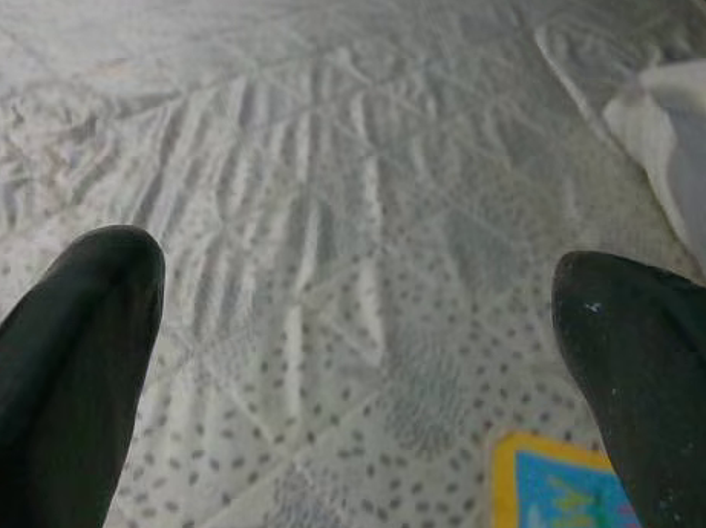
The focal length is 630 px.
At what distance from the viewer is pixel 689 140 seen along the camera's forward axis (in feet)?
1.924

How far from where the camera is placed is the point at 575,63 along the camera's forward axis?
32.37 inches

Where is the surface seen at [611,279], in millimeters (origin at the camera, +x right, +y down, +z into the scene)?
(36, 2, 90)

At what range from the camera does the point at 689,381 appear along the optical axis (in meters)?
0.072

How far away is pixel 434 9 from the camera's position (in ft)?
2.854

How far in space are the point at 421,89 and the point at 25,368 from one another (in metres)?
0.704

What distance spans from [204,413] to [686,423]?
376 mm

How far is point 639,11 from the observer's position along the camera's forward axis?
3.126ft

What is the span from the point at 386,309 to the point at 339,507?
0.159 m

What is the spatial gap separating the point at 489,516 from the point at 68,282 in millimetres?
377

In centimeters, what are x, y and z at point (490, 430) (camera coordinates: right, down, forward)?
(9.4, 11.4, 43.9)

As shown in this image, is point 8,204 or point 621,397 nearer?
point 621,397

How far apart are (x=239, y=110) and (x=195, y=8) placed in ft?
0.772

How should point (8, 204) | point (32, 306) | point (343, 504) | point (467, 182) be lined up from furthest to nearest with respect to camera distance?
point (467, 182) → point (8, 204) → point (343, 504) → point (32, 306)

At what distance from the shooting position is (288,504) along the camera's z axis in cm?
38.5

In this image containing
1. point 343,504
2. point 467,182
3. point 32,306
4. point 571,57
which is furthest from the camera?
point 571,57

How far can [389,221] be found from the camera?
22.21 inches

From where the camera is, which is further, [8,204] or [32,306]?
[8,204]

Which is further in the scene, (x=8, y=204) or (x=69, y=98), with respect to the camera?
(x=69, y=98)

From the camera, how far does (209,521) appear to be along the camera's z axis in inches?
14.61

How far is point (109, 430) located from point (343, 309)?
1.346 ft

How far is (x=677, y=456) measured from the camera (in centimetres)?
7.5

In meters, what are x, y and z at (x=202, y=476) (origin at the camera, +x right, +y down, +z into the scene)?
(-0.093, 0.131, 0.387)
